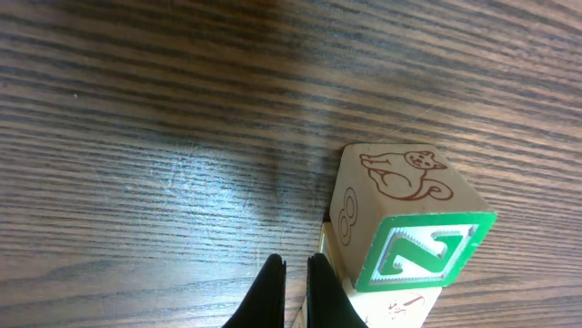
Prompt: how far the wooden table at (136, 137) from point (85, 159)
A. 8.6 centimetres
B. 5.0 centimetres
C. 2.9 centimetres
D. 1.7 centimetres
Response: D. 1.7 centimetres

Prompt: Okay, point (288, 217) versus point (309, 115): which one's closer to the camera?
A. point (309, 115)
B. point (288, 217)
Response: A. point (309, 115)

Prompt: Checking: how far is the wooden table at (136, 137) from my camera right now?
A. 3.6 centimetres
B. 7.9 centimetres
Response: B. 7.9 centimetres

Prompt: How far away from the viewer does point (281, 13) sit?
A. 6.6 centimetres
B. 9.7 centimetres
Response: A. 6.6 centimetres

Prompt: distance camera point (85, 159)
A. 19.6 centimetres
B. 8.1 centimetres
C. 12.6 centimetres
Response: B. 8.1 centimetres

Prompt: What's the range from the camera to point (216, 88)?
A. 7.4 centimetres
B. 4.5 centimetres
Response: A. 7.4 centimetres

